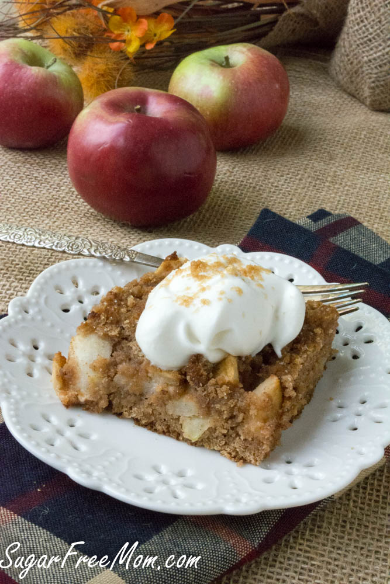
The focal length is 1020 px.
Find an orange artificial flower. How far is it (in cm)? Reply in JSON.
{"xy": [127, 30], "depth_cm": 59.2}
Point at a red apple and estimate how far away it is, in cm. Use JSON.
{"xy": [141, 156], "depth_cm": 47.6}
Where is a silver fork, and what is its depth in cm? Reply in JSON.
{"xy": [335, 295], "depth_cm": 42.2}
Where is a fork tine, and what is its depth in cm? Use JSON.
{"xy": [331, 287], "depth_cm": 42.2}
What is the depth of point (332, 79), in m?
0.685
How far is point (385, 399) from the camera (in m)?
0.376
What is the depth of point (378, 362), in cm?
39.5
